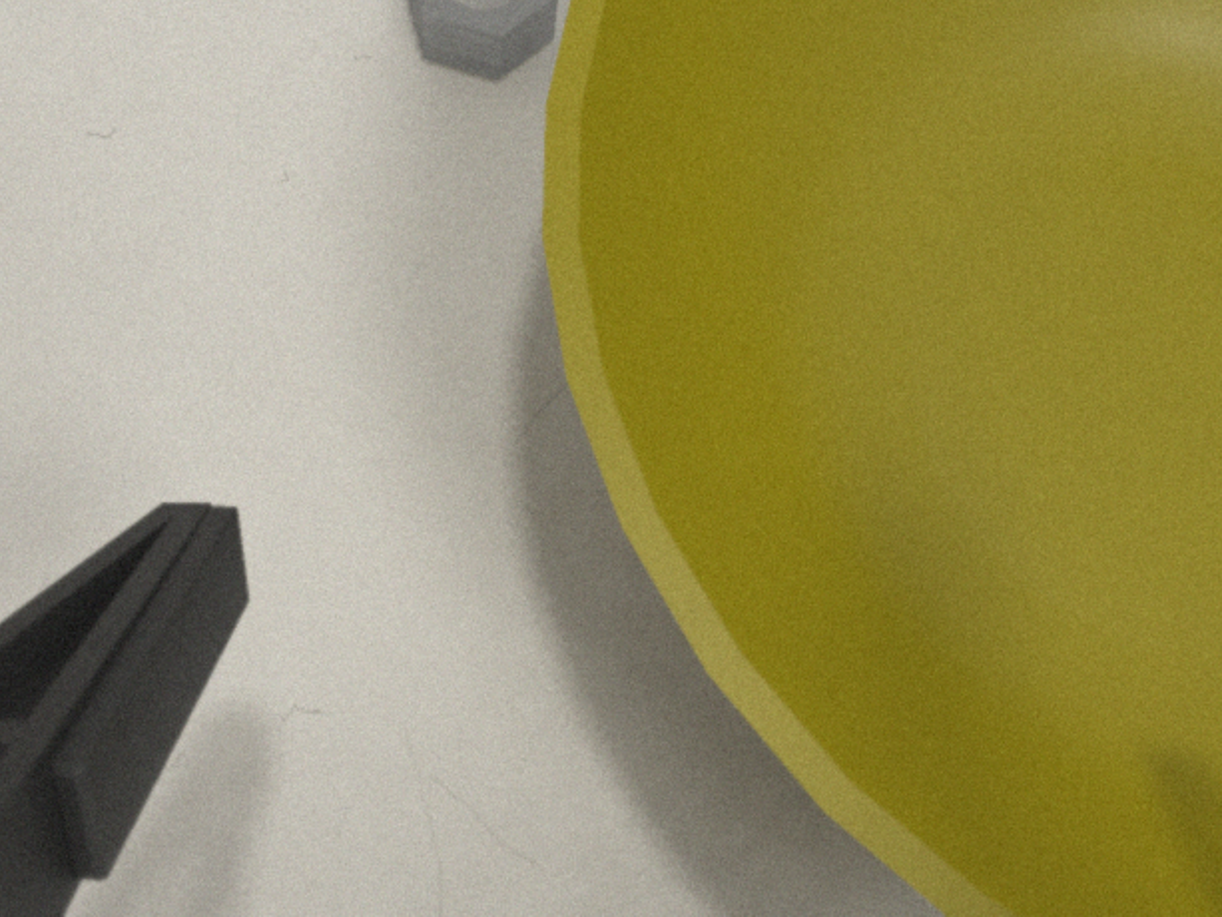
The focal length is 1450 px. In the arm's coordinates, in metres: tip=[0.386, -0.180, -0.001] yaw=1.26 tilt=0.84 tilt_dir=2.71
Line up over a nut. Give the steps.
Nut: at (477, 30)
Spot straight below the gripper: (760, 629)
Offset right in the picture: about -0.029 m
Offset up in the picture: about 0.073 m
Picture right, in the arm's axes = (cos(yaw), sin(yaw)) = (cos(1.26), sin(1.26)) = (0.306, 0.952)
Picture up, in the arm's axes = (-sin(yaw), cos(yaw)) = (-0.952, 0.306)
Move = offset right * picture right + offset up * picture up = -0.029 * (0.306, 0.952) + 0.073 * (-0.952, 0.306) = (-0.078, -0.005) m
New position = tip + move = (0.386, -0.180) + (-0.078, -0.005) = (0.308, -0.185) m
Length of the move = sqrt((-0.078)^2 + (-0.005)^2) = 0.078 m
Lined up to begin with (within 0.02 m)? 0.078 >= 0.02, so no
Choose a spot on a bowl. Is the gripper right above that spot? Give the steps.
Bowl: at (1053, 399)
Spot straight below the gripper: (760, 629)
Offset right in the picture: about 0.038 m
Offset up in the picture: about 0.034 m
Picture right, in the arm's axes = (cos(yaw), sin(yaw)) = (cos(1.26), sin(1.26)) = (0.306, 0.952)
Picture up, in the arm's axes = (-sin(yaw), cos(yaw)) = (-0.952, 0.306)
Move = offset right * picture right + offset up * picture up = 0.038 * (0.306, 0.952) + 0.034 * (-0.952, 0.306) = (-0.021, 0.047) m
New position = tip + move = (0.386, -0.180) + (-0.021, 0.047) = (0.365, -0.133) m
Length of the move = sqrt((-0.021)^2 + 0.047^2) = 0.051 m
Lined up (within 0.02 m)? 0.051 >= 0.02, so no
